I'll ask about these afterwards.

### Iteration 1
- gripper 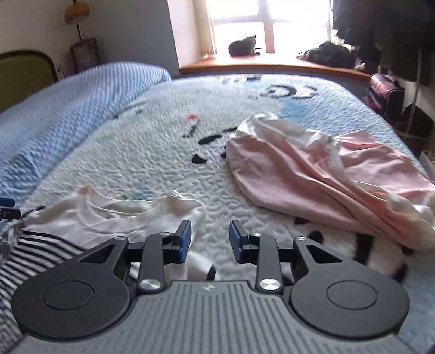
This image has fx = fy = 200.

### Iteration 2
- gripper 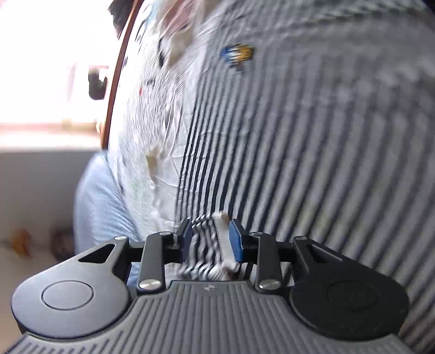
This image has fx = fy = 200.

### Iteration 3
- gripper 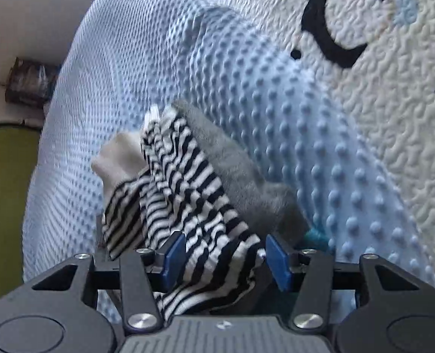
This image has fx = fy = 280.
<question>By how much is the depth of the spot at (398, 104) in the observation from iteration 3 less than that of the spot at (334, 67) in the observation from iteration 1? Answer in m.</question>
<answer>0.909</answer>
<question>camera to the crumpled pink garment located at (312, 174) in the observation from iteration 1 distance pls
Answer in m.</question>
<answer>0.267</answer>
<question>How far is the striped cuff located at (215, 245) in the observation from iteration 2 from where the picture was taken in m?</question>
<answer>0.178</answer>
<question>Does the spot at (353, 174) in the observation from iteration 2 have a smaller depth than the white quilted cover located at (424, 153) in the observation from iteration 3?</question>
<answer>yes</answer>
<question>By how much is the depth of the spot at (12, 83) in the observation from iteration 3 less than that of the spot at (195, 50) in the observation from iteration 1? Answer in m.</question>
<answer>0.401</answer>
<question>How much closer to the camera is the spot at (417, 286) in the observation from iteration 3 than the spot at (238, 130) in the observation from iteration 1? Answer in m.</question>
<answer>0.330</answer>
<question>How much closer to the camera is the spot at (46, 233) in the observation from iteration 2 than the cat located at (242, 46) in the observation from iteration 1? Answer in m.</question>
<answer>0.426</answer>
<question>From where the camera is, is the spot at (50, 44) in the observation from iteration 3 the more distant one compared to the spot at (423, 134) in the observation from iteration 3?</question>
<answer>yes</answer>
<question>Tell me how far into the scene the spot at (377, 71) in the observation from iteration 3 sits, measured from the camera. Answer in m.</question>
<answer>0.274</answer>
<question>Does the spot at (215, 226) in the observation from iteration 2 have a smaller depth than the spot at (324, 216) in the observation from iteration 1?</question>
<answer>yes</answer>
